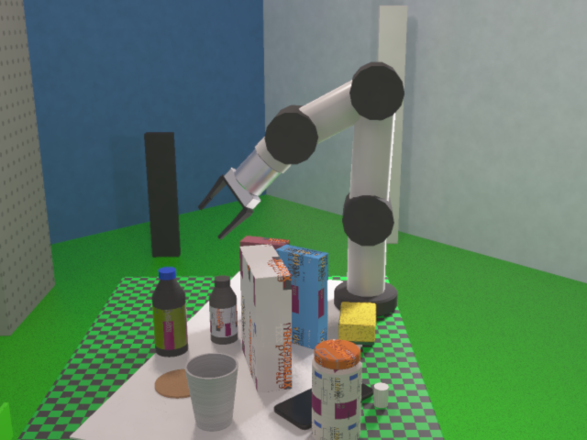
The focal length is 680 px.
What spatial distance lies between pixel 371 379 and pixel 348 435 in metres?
0.206

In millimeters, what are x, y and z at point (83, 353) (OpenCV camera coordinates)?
(-381, 242, 1241)

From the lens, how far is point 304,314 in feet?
4.051

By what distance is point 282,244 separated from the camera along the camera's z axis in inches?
50.31

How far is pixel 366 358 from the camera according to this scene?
1216mm

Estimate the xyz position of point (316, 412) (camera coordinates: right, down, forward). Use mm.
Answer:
(33, 268, 955)

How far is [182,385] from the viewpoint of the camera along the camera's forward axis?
3.671 ft

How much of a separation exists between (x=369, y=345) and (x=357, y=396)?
0.317 meters

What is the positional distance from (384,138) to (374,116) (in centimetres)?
5.4

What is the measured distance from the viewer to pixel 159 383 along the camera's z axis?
112.5 centimetres

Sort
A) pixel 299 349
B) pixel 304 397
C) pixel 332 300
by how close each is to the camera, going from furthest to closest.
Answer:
pixel 332 300 → pixel 299 349 → pixel 304 397

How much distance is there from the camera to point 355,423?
0.957 m

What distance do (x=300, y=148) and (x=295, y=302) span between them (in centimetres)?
28.9

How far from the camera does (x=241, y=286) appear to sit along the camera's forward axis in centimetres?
119.3

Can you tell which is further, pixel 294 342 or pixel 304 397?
pixel 294 342

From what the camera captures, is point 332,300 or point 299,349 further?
point 332,300

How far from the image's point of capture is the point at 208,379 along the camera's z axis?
964mm
